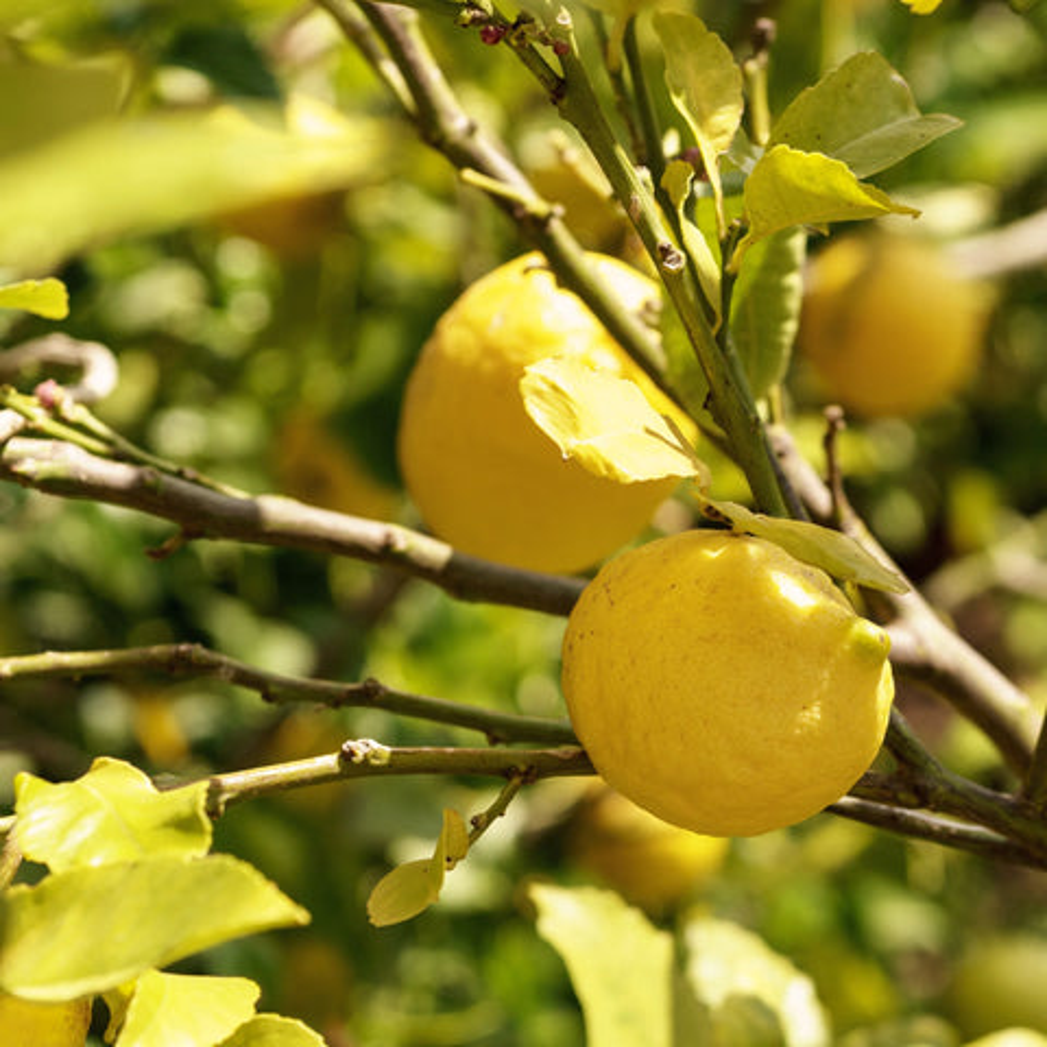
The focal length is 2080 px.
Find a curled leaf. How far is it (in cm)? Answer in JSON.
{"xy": [814, 546], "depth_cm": 43.8}
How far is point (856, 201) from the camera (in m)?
0.44
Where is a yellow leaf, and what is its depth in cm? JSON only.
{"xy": [607, 424], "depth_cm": 43.5}
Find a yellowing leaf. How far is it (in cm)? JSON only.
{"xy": [703, 88], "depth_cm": 47.9}
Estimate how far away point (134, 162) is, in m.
0.27
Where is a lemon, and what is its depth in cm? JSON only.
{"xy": [725, 683], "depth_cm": 45.6}
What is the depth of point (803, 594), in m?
0.47
